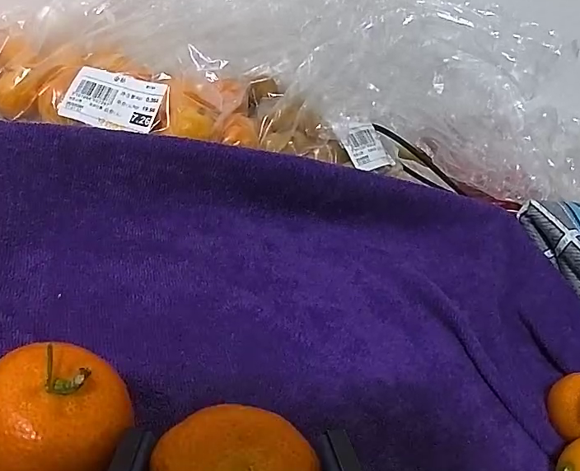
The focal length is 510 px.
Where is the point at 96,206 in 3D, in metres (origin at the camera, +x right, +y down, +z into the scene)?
(-0.083, -0.014, 0.208)

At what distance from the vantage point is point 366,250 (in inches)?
10.61

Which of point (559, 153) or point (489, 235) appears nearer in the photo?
point (489, 235)

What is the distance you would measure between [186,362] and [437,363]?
0.377ft

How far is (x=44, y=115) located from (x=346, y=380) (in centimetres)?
21.9

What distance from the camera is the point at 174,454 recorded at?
0.313 ft

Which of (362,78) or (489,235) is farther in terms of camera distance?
(362,78)

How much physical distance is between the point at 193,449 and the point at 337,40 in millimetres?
325

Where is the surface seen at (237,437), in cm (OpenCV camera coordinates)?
(-1.0, 4.2, 9.8)

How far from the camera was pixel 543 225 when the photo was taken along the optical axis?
30.3 centimetres

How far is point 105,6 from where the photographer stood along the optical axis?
30.4cm

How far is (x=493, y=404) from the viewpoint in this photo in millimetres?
209

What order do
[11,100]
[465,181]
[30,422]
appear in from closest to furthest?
[30,422] → [11,100] → [465,181]

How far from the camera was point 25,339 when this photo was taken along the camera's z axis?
148mm

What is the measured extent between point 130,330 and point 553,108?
0.517 meters

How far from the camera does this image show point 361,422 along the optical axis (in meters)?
0.174

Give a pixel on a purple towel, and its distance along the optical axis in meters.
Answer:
[227, 286], 0.207 meters

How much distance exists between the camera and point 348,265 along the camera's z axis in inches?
9.99
